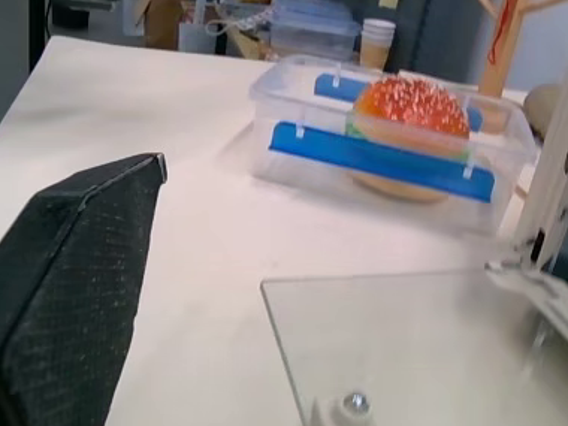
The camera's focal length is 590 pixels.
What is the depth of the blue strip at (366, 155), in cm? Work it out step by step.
Actual size ≈ 15.9 cm
Opposite edges: (274, 133), (491, 187)
Apparent size = √((491 − 274)² + (187 − 133)²) = 224 px
Depth = focal length × actual size ÷ apparent size = 590 × 15.9 ÷ 224 = 41.9 cm
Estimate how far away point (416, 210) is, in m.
0.443
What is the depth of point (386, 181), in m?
0.428
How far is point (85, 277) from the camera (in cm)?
7.1
